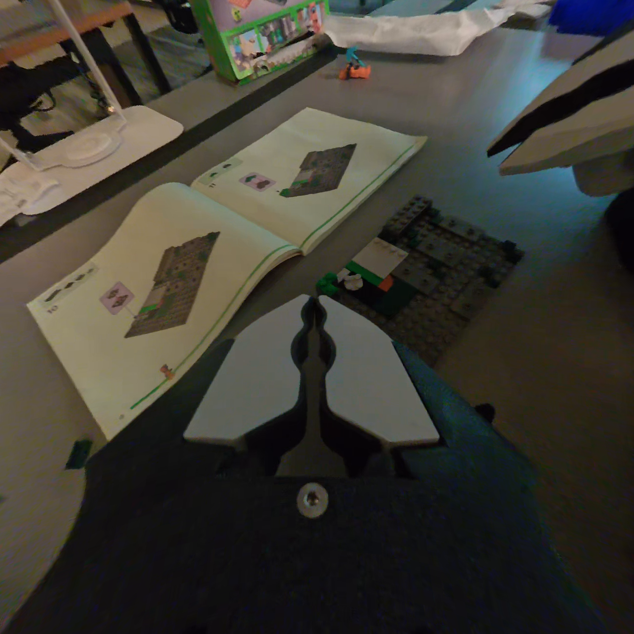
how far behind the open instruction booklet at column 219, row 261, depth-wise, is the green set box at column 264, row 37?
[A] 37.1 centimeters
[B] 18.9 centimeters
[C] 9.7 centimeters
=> B
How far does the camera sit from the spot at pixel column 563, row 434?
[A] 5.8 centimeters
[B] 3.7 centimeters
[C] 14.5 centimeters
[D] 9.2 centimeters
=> C
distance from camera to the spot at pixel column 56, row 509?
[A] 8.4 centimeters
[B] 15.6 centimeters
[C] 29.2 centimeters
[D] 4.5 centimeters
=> B
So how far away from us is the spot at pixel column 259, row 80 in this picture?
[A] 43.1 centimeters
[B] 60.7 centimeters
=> A
